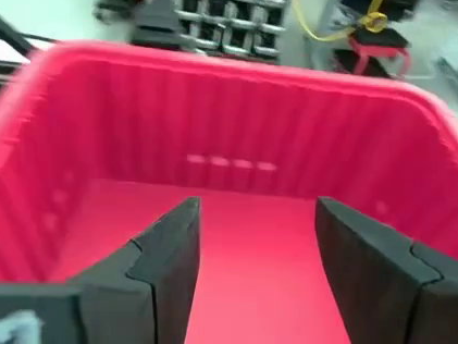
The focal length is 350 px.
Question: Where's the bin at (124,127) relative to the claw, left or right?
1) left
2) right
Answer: 1) left

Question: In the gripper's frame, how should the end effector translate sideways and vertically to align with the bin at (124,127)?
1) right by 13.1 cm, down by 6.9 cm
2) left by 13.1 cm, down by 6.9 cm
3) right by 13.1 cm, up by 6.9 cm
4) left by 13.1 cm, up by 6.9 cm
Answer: 2) left by 13.1 cm, down by 6.9 cm

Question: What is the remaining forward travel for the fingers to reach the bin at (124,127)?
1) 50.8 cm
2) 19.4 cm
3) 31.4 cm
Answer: 3) 31.4 cm

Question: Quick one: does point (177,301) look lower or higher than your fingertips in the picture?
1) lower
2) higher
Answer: 1) lower

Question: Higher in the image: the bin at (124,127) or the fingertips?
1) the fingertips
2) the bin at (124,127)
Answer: 2) the bin at (124,127)

